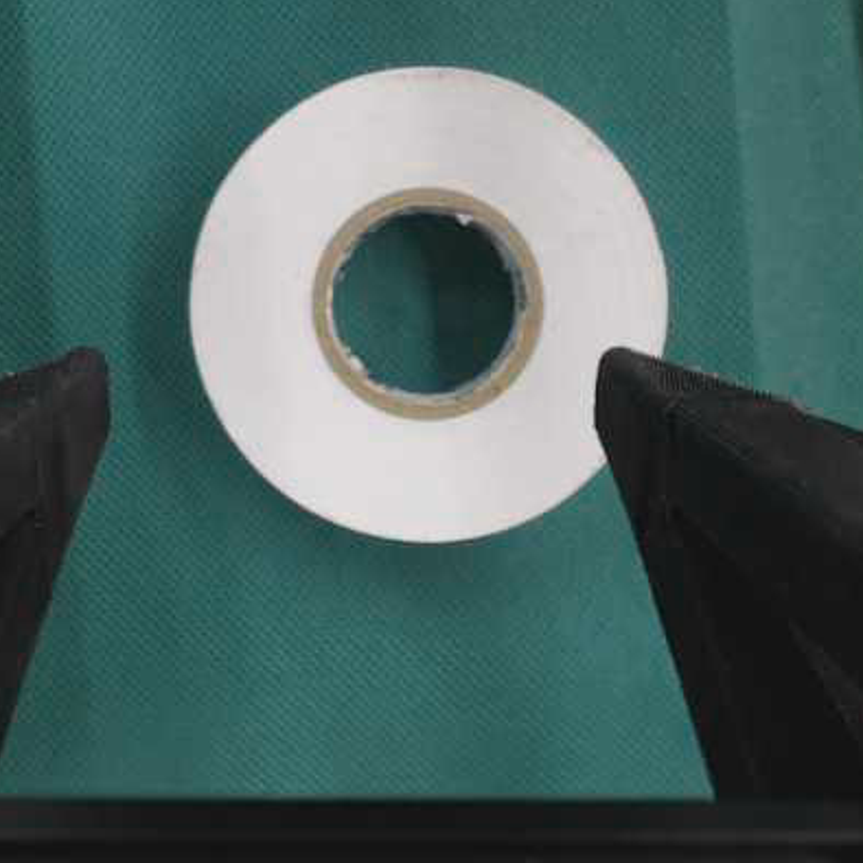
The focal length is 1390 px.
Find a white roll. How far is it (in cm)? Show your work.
Pixel: (476, 458)
Edge pixels: (315, 513), (530, 91)
Apparent span = √((530 − 315)² + (513 − 91)²) = 474 px
Physical span ≈ 7.5 cm
Depth = focal length × physical span ÷ apparent span = 1390 × 7.5 ÷ 474 = 22.0 cm
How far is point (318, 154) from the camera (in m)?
0.223
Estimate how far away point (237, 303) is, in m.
0.223
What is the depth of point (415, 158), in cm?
22.3
